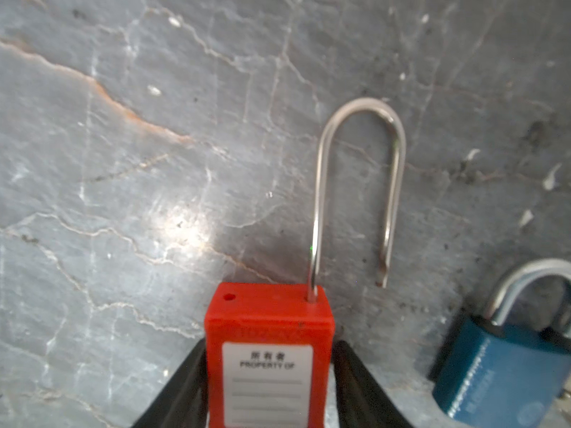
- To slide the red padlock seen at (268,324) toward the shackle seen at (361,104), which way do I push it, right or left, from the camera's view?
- Right.
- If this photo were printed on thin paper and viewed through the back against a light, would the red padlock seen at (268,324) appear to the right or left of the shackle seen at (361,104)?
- Right.
